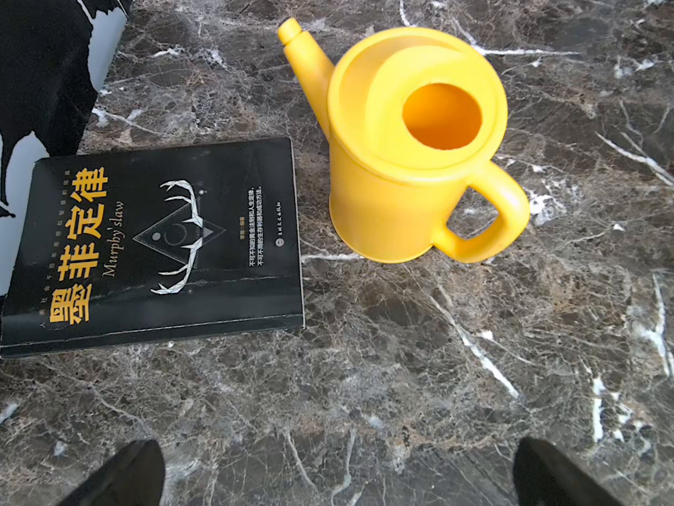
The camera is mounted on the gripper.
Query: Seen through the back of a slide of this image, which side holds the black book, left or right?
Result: right
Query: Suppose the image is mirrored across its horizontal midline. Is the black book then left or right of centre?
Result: left
